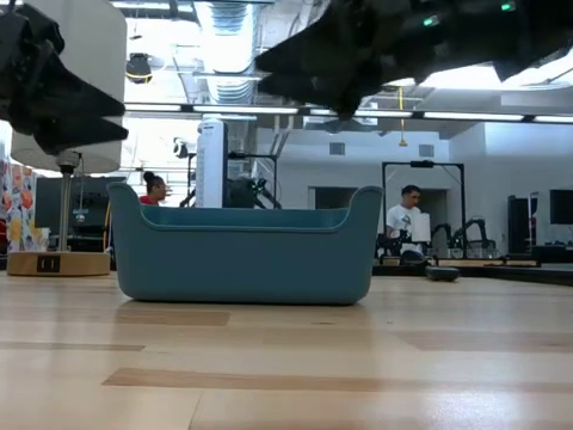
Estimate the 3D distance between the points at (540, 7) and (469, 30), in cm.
6.4
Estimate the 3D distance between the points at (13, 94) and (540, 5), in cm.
41.7
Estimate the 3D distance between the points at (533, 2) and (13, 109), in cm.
44.9
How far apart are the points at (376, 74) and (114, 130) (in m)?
0.27
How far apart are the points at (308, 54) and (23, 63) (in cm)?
22.7
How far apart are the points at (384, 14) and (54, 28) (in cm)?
31.4
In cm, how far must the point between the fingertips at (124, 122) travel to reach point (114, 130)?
3.1
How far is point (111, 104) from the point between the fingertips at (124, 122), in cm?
3.5
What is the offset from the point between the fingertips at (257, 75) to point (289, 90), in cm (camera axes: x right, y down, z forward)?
3.0, 0.6, 2.0
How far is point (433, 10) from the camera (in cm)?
29.9
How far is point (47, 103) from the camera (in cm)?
32.7
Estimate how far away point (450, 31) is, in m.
0.30
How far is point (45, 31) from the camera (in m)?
0.37
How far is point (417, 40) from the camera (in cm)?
29.9
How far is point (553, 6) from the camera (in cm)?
30.6
